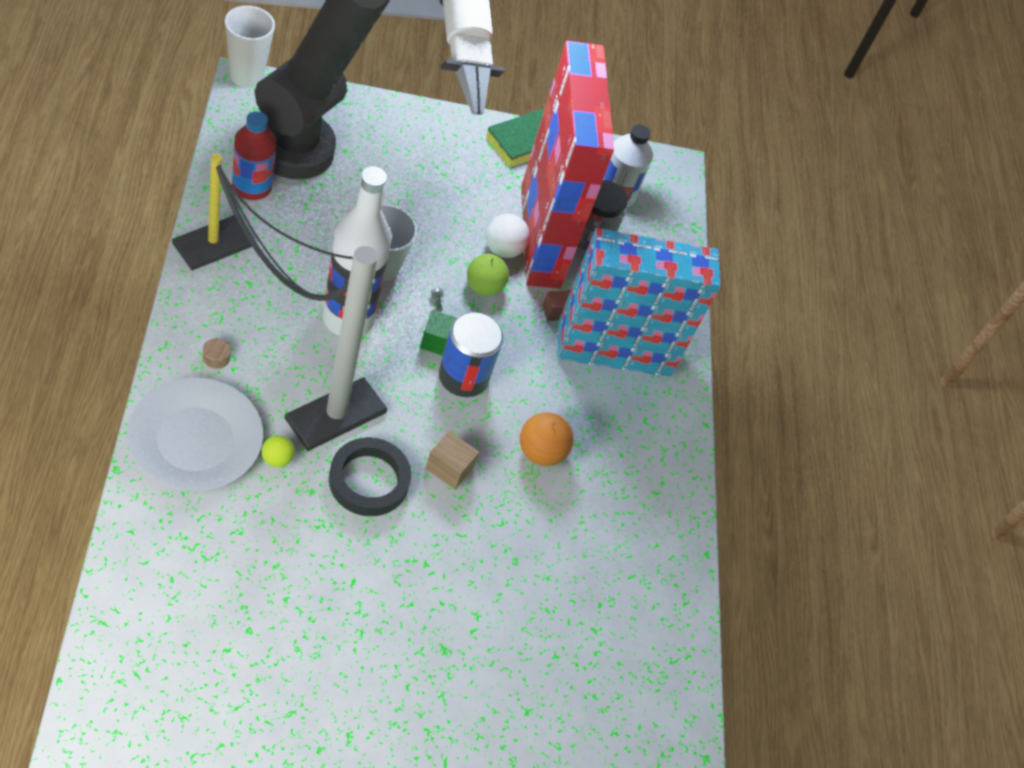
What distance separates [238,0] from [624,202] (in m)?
1.558

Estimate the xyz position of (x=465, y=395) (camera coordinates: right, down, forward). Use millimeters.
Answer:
(-66, 16, 1893)

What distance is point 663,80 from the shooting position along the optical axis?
336.3 cm

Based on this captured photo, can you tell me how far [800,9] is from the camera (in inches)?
143.26

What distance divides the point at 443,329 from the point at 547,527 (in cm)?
32.3

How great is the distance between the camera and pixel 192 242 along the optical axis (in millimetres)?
1936

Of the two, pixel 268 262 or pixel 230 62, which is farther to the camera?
pixel 230 62

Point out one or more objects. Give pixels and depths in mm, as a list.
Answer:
- cylinder [216,353]: 1830 mm
- ball [507,235]: 2010 mm

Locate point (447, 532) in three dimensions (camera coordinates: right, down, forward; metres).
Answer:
(-0.086, 0.197, 1.777)

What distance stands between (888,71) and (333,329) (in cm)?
221.3

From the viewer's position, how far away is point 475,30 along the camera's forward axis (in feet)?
5.908

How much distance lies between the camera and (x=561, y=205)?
1.890 metres

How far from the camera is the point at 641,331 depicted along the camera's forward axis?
191.0cm

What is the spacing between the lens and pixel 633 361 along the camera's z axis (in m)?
1.970

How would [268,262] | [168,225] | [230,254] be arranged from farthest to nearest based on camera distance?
[168,225], [230,254], [268,262]

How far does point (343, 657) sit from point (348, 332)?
401 millimetres

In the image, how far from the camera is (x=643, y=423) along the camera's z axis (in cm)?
194.2

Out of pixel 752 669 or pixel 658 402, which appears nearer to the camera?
pixel 658 402
